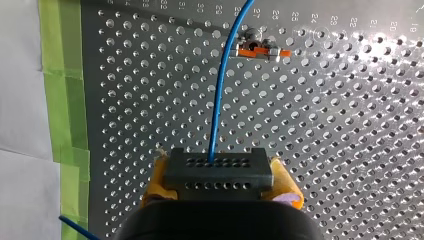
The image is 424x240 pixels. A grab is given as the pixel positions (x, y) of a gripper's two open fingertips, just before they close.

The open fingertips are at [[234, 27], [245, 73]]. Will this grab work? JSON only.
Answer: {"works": true}

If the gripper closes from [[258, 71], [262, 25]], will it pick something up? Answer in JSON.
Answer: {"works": true}

